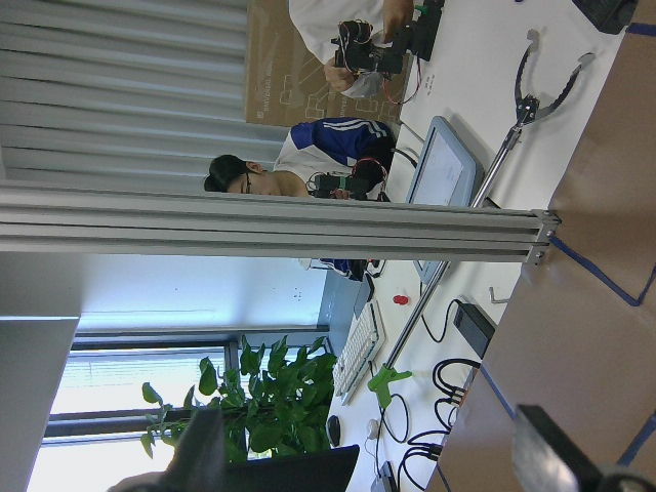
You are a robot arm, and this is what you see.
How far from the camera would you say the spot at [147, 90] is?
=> About 3088 millimeters
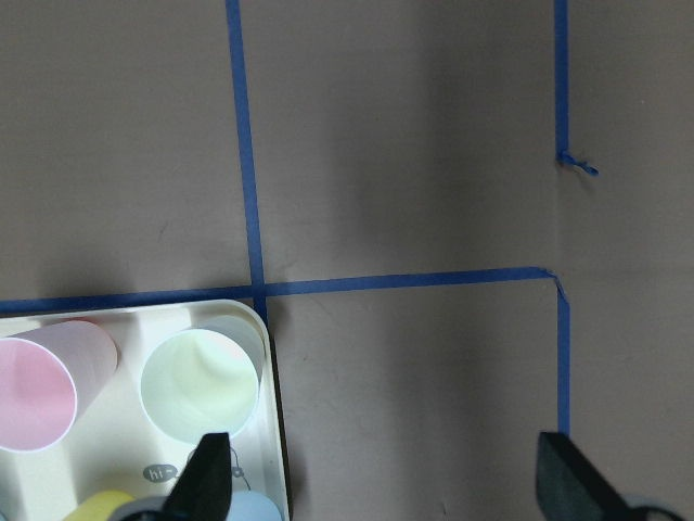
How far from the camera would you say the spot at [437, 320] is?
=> About 399 millimeters
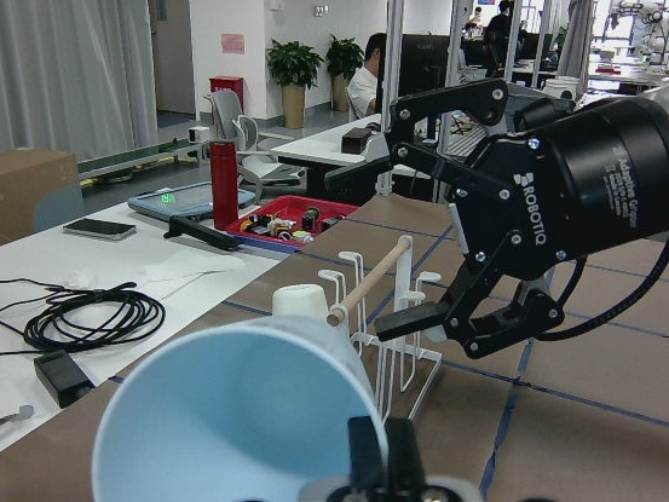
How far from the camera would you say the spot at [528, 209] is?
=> About 283 millimeters
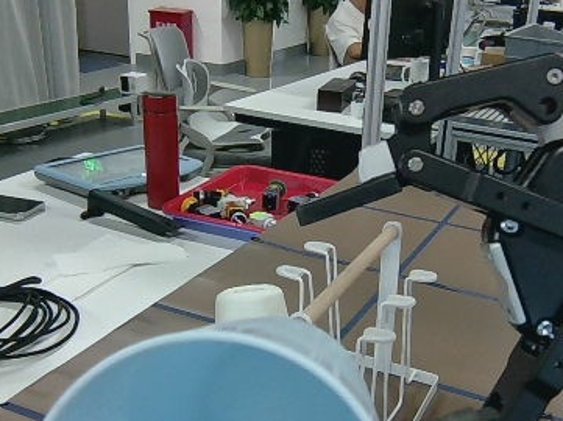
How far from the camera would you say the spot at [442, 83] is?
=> About 247 millimeters
